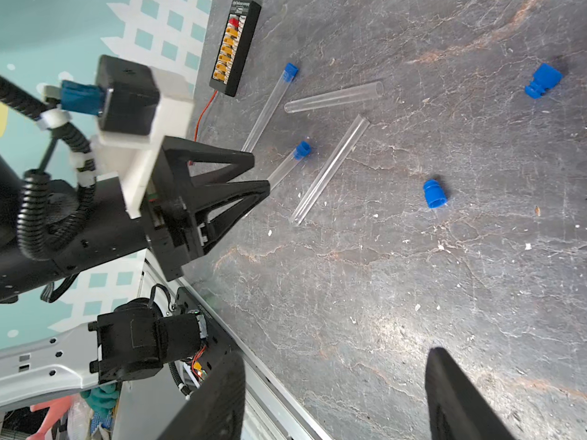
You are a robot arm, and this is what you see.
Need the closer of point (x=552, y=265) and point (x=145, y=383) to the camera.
Point (x=552, y=265).

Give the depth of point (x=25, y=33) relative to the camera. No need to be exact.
56cm.

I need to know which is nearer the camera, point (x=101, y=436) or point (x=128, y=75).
Point (x=128, y=75).

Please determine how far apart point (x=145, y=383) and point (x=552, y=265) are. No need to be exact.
76cm.

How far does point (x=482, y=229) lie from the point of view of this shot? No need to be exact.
23cm.

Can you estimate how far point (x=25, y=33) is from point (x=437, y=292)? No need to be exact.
73cm.

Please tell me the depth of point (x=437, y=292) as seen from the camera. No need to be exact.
26cm.

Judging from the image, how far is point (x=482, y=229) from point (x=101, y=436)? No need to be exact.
104cm.

